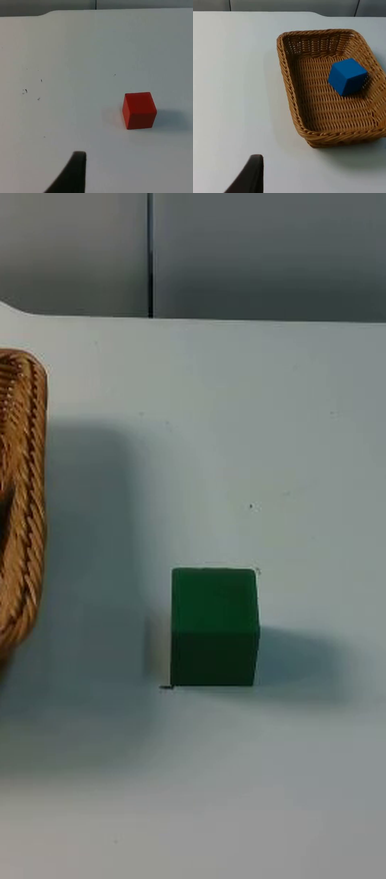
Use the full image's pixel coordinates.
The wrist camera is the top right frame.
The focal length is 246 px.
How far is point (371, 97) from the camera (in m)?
0.504
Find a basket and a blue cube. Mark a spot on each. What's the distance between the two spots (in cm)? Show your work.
Basket: at (286, 80), depth ≈ 47.5 cm
Blue cube: at (347, 76), depth ≈ 48.5 cm
Offset in the image plane ≈ 12.0 cm
Depth offset = 48.5 - 47.5 = 1.0 cm
Distance = sqrt(offset in the image plane^2 + depth offset^2) = sqrt(12.0^2 + 1.0^2) = 12.0 cm
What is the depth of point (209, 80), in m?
0.557
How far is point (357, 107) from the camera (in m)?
0.505
